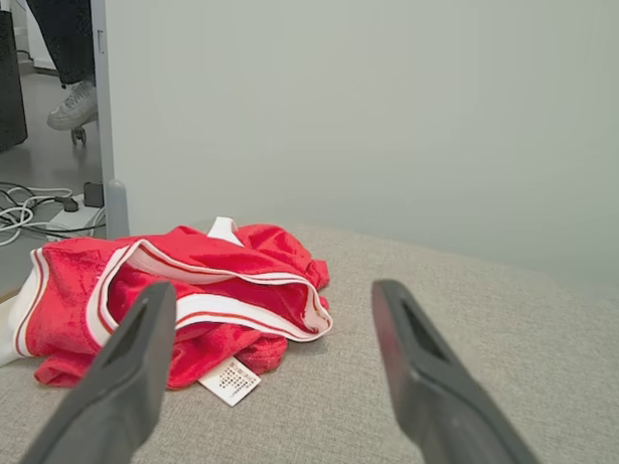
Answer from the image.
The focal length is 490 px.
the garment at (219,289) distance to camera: 330 mm
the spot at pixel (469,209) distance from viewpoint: 788 mm
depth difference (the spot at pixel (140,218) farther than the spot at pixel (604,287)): 480 mm
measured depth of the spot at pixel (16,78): 1702 mm
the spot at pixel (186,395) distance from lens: 289 mm
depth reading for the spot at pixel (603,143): 704 mm
